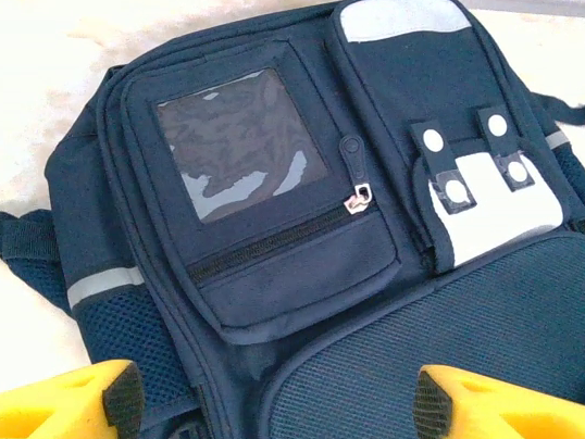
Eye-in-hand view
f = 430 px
Q: Quick one: depth of the spot at x=82, y=390? Reply in plain English.
A: The distance from the camera to the spot at x=82, y=390 is 7 centimetres.
Q: Tell me how far into the scene the spot at x=339, y=425 sits, measured from the camera. Reply in plain English.
A: The spot at x=339, y=425 is at a depth of 20 centimetres.
Q: what is distance of the spot at x=178, y=151 to the camera
Reply in plain English.
A: The estimated depth of the spot at x=178, y=151 from the camera is 24 centimetres.
Q: In this picture, how far from the camera is the spot at x=407, y=36? Reply in plain English.
A: In this image, the depth of the spot at x=407, y=36 is roughly 29 centimetres.
Q: What is the depth value of the spot at x=518, y=87? Reply in plain English.
A: The picture puts the spot at x=518, y=87 at a depth of 32 centimetres.
Q: what is distance of the spot at x=65, y=348 to the camera
Reply in plain English.
A: Along the camera's viewing axis, the spot at x=65, y=348 is 25 centimetres out.
Q: What's the z-distance of the spot at x=138, y=9 from the camera? Reply in plain English.
A: From where the picture was taken, the spot at x=138, y=9 is about 36 centimetres away.
